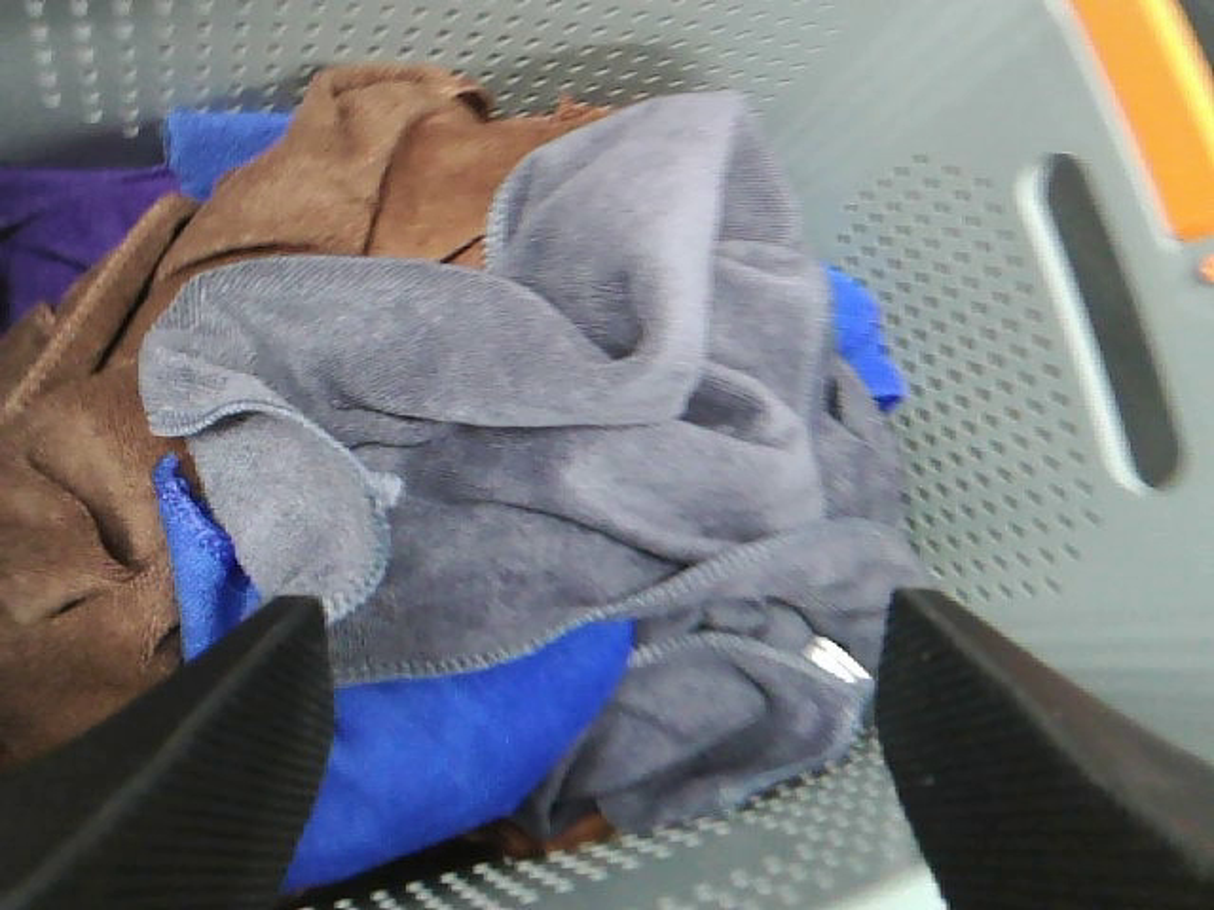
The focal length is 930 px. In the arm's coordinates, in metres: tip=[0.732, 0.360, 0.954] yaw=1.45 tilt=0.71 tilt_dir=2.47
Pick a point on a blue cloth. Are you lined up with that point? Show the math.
Blue cloth: pixel (458, 742)
Going straight down, the gripper lands at: (360, 644)
Gap right in the picture ≈ 0.027 m
Gap up in the picture ≈ -0.026 m
Picture right, in the arm's axes = (cos(yaw), sin(yaw)) = (cos(1.45), sin(1.45)) = (0.121, 0.993)
Picture up, in the arm's axes = (-sin(yaw), cos(yaw)) = (-0.993, 0.121)
Move = gap right · picture right + gap up · picture up = 0.027 · (0.121, 0.993) + (-0.026) · (-0.993, 0.121) = (0.029, 0.024) m
New position = tip + move = (0.732, 0.360) + (0.029, 0.024) = (0.761, 0.384) m
Length of the move = √(0.029² + 0.024²) = 0.038 m
Lined up (within 0.02 m)? 0.038 ≥ 0.02, so no
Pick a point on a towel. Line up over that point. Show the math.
Towel: pixel (571, 436)
Going straight down, the gripper lands at: (360, 644)
Gap right in the picture ≈ 0.051 m
Gap up in the picture ≈ 0.059 m
Picture right, in the arm's axes = (cos(yaw), sin(yaw)) = (cos(1.45), sin(1.45)) = (0.121, 0.993)
Picture up, in the arm's axes = (-sin(yaw), cos(yaw)) = (-0.993, 0.121)
Move = gap right · picture right + gap up · picture up = 0.051 · (0.121, 0.993) + 0.059 · (-0.993, 0.121) = (-0.052, 0.058) m
New position = tip + move = (0.732, 0.360) + (-0.052, 0.058) = (0.680, 0.418) m
Length of the move = √((-0.052)² + 0.058²) = 0.078 m
Lined up to begin with (within 0.02 m)? 0.078 ≥ 0.02, so no
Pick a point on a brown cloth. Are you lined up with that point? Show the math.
Brown cloth: pixel (325, 171)
Going straight down, the gripper lands at: (360, 644)
Gap right in the picture ≈ -0.020 m
Gap up in the picture ≈ 0.137 m
Picture right, in the arm's axes = (cos(yaw), sin(yaw)) = (cos(1.45), sin(1.45)) = (0.121, 0.993)
Picture up, in the arm's axes = (-sin(yaw), cos(yaw)) = (-0.993, 0.121)
Move = gap right · picture right + gap up · picture up = -0.020 · (0.121, 0.993) + 0.137 · (-0.993, 0.121) = (-0.138, -0.003) m
New position = tip + move = (0.732, 0.360) + (-0.138, -0.003) = (0.594, 0.357) m
Length of the move = √((-0.138)² + (-0.003)²) = 0.138 m
Lined up (within 0.02 m)? 0.138 ≥ 0.02, so no
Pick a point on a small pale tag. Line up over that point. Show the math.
Small pale tag: pixel (835, 660)
Going straight down, the gripper lands at: (360, 644)
Gap right in the picture ≈ 0.163 m
Gap up in the picture ≈ -0.005 m
Picture right, in the arm's axes = (cos(yaw), sin(yaw)) = (cos(1.45), sin(1.45)) = (0.121, 0.993)
Picture up, in the arm's axes = (-sin(yaw), cos(yaw)) = (-0.993, 0.121)
Move = gap right · picture right + gap up · picture up = 0.163 · (0.121, 0.993) + (-0.005) · (-0.993, 0.121) = (0.025, 0.161) m
New position = tip + move = (0.732, 0.360) + (0.025, 0.161) = (0.757, 0.521) m
Length of the move = √(0.025² + 0.161²) = 0.163 m
Lined up to begin with (within 0.02 m)? 0.163 ≥ 0.02, so no
